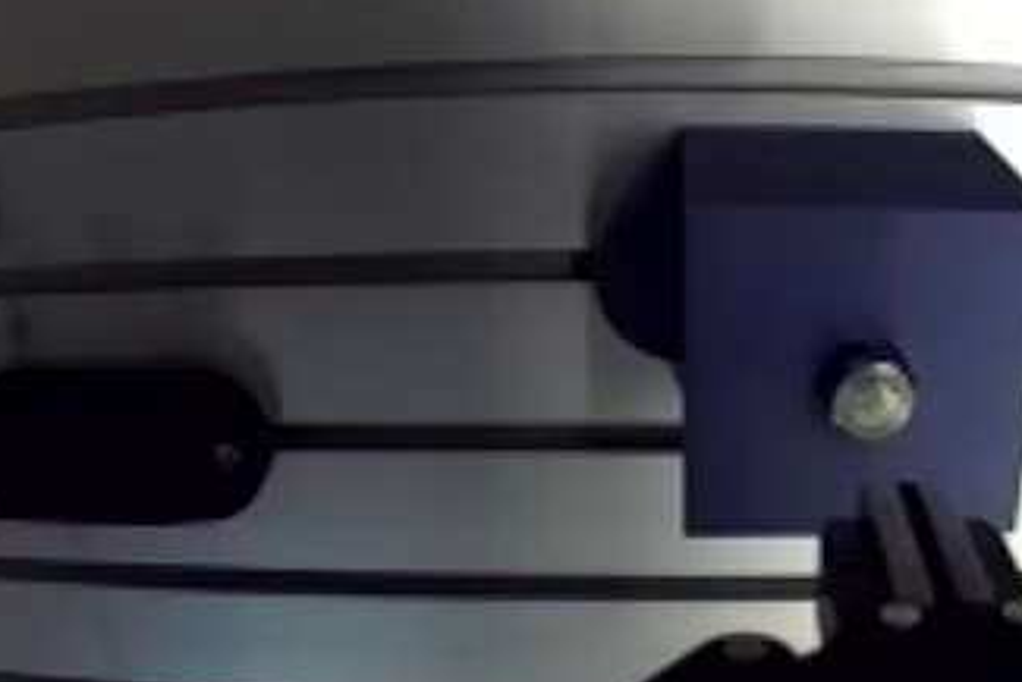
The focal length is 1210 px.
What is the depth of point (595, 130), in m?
0.29
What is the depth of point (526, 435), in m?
0.34
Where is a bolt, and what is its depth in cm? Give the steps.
Position in the image: (872, 391)
Endpoints: (831, 400), (913, 400)
Span in the image = 913 - 831 = 82 px
Real span: about 1.7 cm
Depth = focal length * real span / span in the image = 1210 * 1.7 / 82 = 25.1 cm
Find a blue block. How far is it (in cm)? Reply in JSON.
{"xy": [863, 231], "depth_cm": 23.1}
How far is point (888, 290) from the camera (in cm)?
23.7
